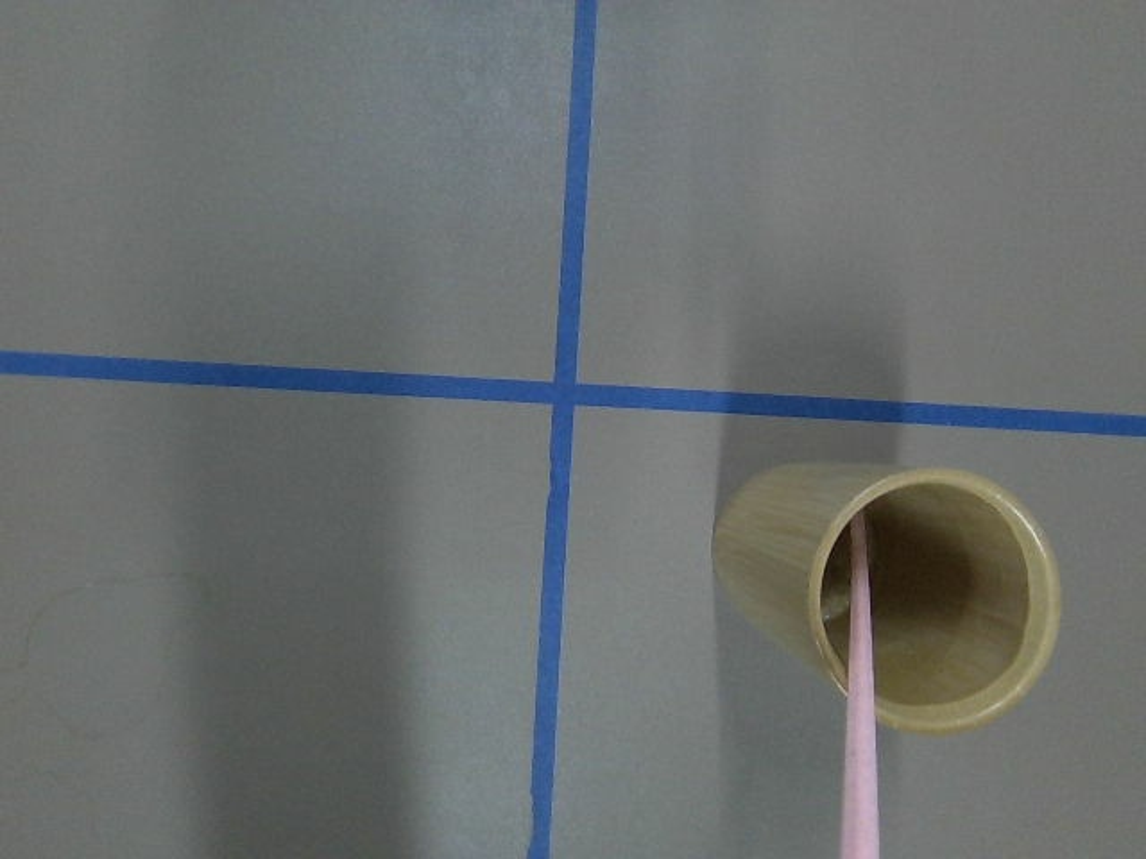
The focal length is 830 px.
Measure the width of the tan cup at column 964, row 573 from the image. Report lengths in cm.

7.7

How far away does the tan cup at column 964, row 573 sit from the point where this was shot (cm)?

30.2

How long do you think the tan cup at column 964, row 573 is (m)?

0.129

